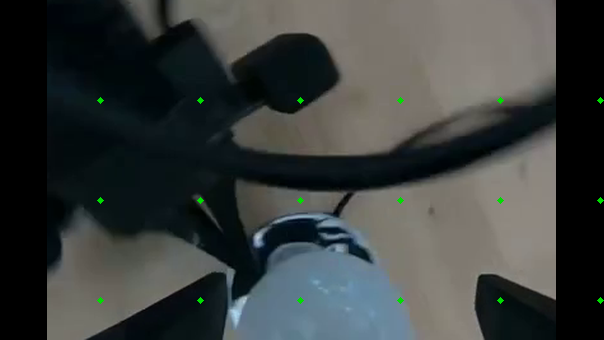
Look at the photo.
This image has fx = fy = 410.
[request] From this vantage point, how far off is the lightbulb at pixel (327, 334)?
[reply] About 4.9in
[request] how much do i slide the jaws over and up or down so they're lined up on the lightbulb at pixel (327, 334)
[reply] Left by 0.2in and down by 0.8in
